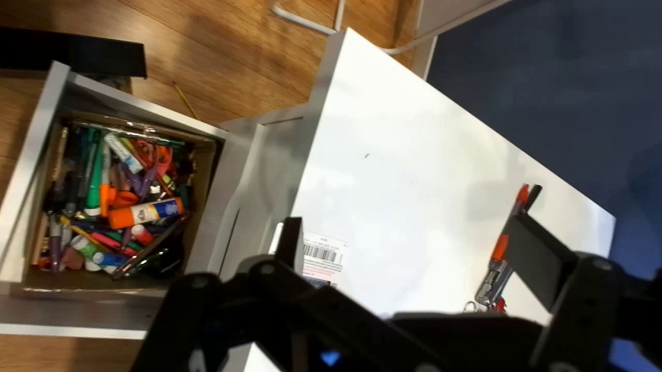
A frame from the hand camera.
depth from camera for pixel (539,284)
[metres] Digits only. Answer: 0.137
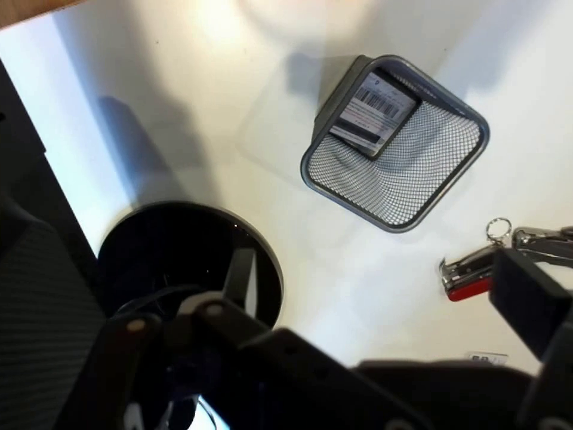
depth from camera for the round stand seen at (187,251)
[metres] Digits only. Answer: 0.436
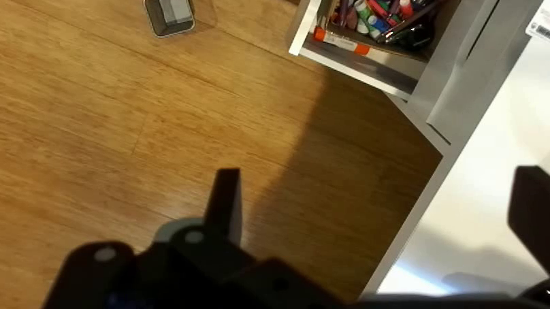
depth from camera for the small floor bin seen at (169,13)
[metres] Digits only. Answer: 1.161
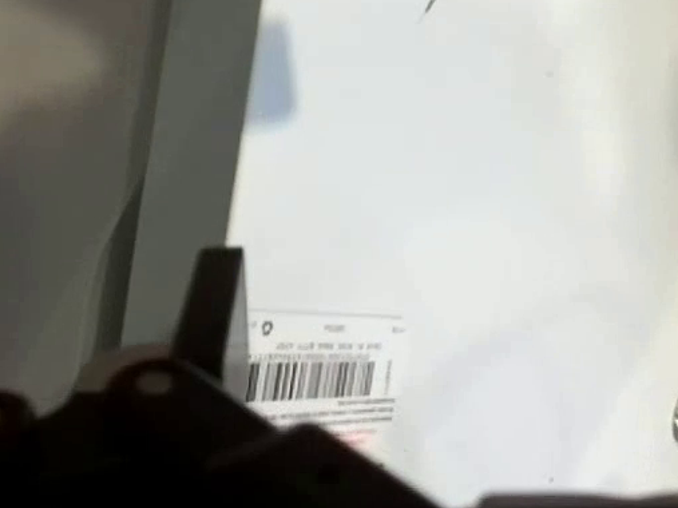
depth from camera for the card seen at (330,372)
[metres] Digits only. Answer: 0.252
